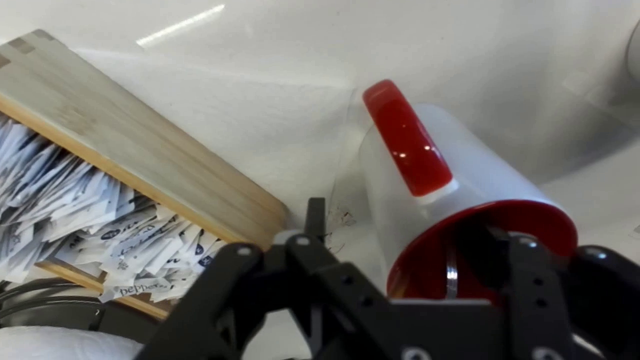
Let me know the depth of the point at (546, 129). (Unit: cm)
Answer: Approx. 26.1cm.
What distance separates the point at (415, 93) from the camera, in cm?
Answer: Approx. 23.3cm.
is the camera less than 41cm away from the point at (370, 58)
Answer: Yes.
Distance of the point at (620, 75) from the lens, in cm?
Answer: Approx. 24.1cm.
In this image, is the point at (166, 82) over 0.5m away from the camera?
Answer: No.
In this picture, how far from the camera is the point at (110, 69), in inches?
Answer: Approx. 8.1in.
